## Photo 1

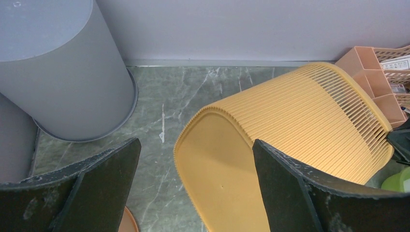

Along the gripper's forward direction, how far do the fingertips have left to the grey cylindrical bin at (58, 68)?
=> 6.0 inches.
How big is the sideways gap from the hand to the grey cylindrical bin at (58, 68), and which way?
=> Left: 7.9 inches.
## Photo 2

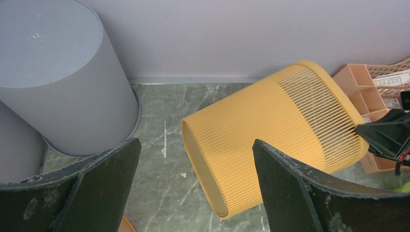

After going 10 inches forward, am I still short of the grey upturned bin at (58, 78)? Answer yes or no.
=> No.
